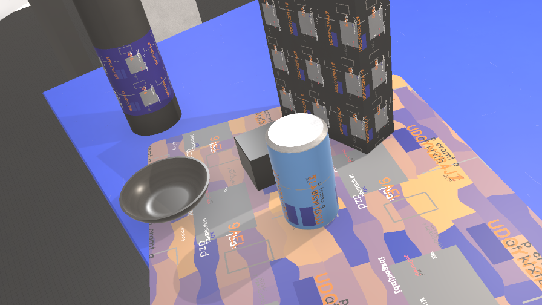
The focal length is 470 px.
range offset the bowl at column 165, row 189 behind the can at column 303, row 170 ... 160 millimetres.
range offset the point at column 236, row 25 behind the point at column 283, row 94 ... 360 millimetres.
range offset the point at column 228, row 74 behind the point at column 317, row 94 ... 243 millimetres.
range offset the point at column 163, row 23 behind the point at column 78, row 213 ... 413 millimetres.
the point at column 52, row 34 z distance from camera ... 1583 millimetres.
spatial distance the point at column 163, row 23 to the bowl at column 165, row 189 ... 1784 millimetres.
the can at column 303, row 170 to the point at column 236, row 25 dist ... 656 millimetres.
